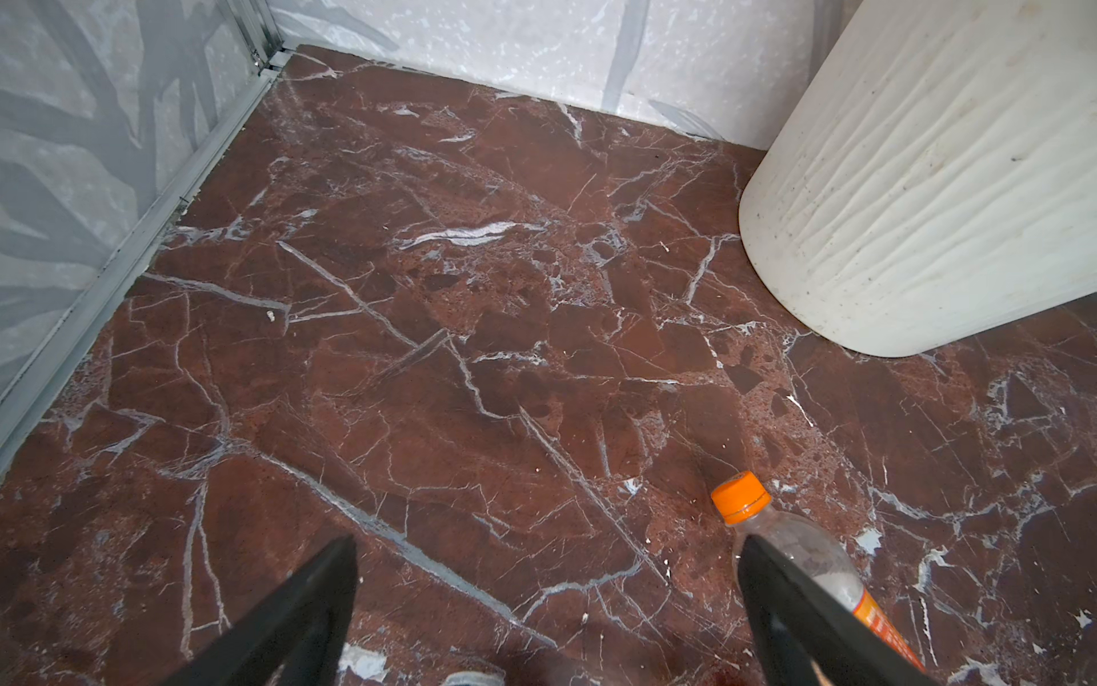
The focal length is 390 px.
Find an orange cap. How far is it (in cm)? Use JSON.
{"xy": [740, 496], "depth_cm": 23.1}
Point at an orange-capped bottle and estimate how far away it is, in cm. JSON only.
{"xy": [797, 537], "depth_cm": 21.4}
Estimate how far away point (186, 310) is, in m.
0.272
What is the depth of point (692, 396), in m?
0.297
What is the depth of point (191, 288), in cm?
27.8
